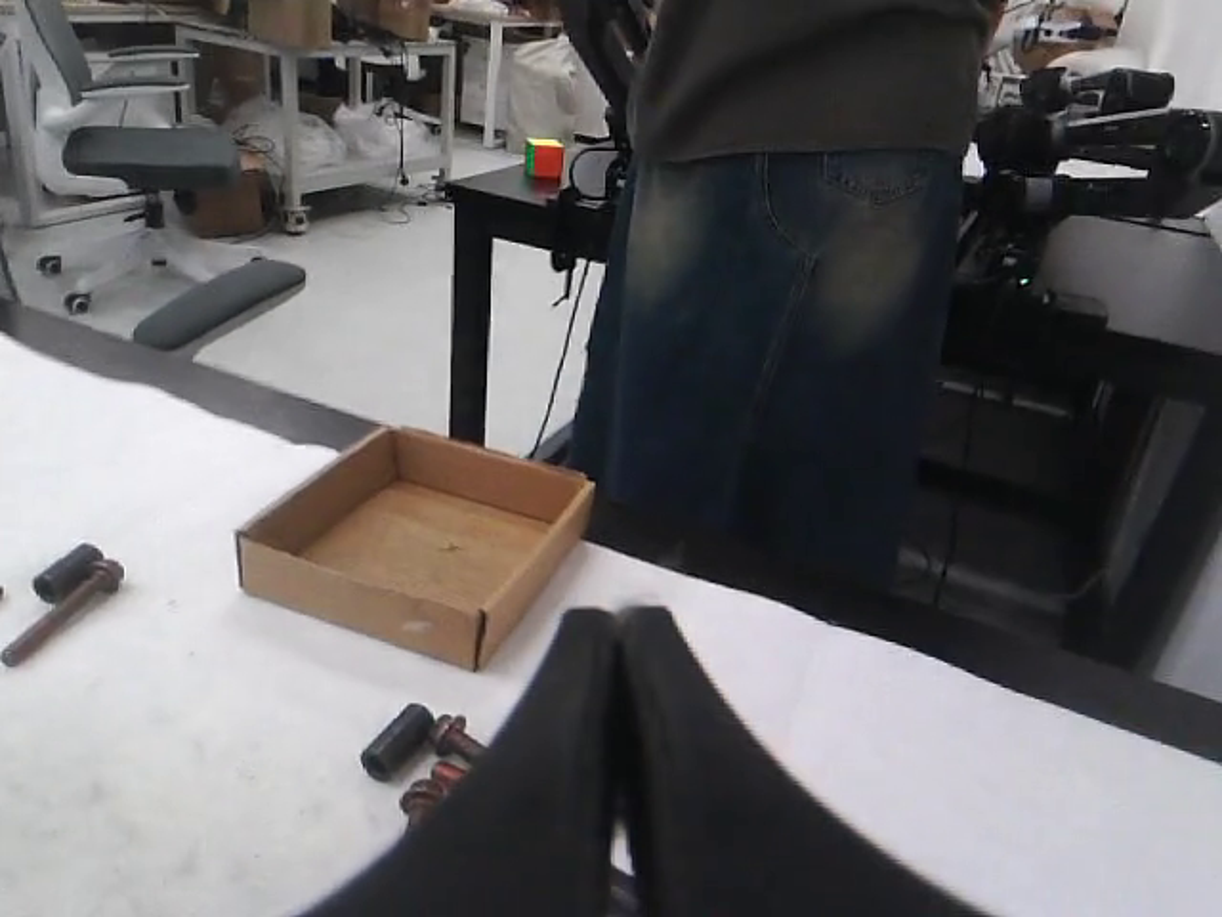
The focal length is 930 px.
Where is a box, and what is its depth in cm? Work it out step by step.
Position in the image: (417, 543)
Opposite edges: (291, 493), (549, 582)
Span in the image = √((549 - 291)² + (582 - 493)²) = 273 px
Physical span ≈ 16.1 cm
Depth = focal length · physical span / span in the image = 930 · 16.1 / 273 = 54.8 cm
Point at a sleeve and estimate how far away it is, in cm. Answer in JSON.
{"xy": [398, 738], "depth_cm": 42.4}
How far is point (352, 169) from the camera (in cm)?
381.0
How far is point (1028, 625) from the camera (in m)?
1.770
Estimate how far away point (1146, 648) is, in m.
1.326
